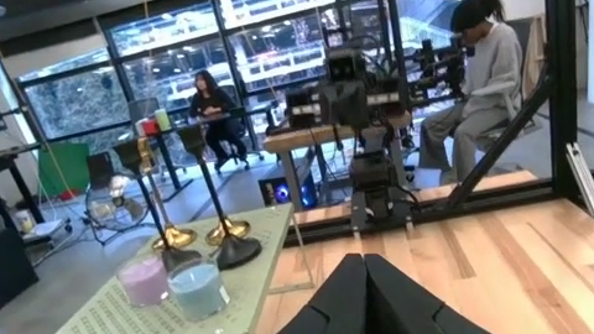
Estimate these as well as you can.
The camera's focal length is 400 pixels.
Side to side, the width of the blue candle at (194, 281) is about 4.4 centimeters.
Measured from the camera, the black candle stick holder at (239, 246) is 49.2 centimeters away.
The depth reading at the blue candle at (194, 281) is 39.3 centimeters.
